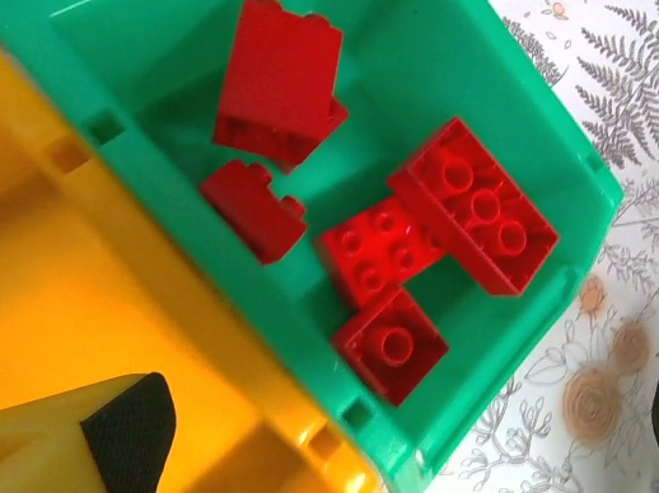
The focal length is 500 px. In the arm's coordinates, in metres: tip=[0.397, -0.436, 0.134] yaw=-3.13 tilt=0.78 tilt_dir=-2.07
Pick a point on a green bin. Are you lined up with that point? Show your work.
Green bin: at (411, 48)
Spot straight below the gripper: (355, 378)
Gap right in the image ~ 0.032 m
Gap up in the image ~ 0.113 m
Image right, in the arm's axes = (cos(yaw), sin(yaw)) = (cos(-3.13), sin(-3.13)) = (-1.000, -0.012)
Image up, in the arm's axes = (-sin(yaw), cos(yaw)) = (0.012, -1.000)
Move = gap right * image right + gap up * image up = 0.032 * (-1.000, -0.012) + 0.113 * (0.012, -1.000) = (-0.031, -0.113) m
New position = tip + move = (0.397, -0.436) + (-0.031, -0.113) = (0.366, -0.549) m
Length of the move = sqrt((-0.031)**2 + (-0.113)**2) = 0.117 m
Lined up (within 0.02 m)? 0.117 >= 0.02, so no
